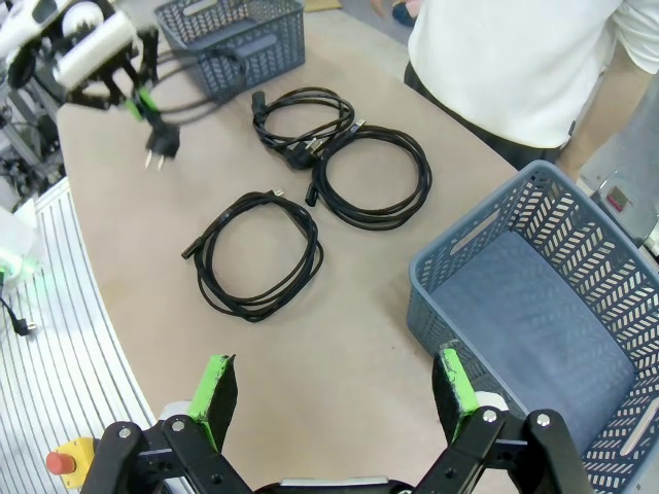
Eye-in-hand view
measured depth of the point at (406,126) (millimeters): 557
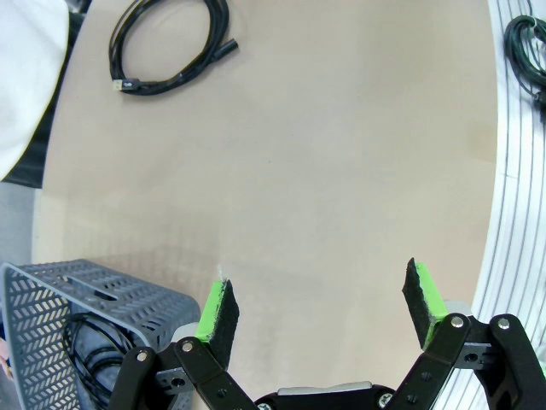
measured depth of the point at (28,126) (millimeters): 338
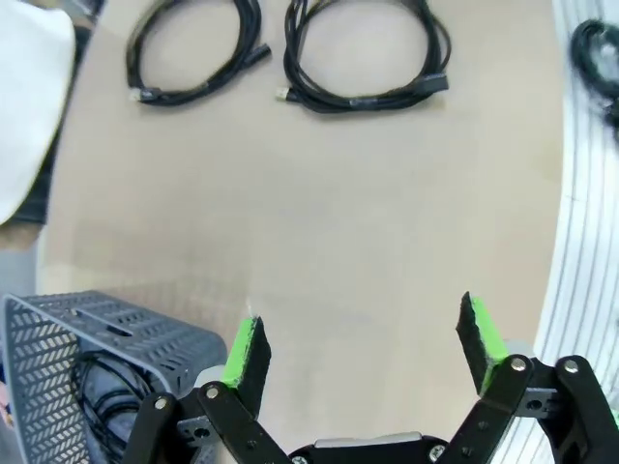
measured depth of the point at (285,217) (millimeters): 328
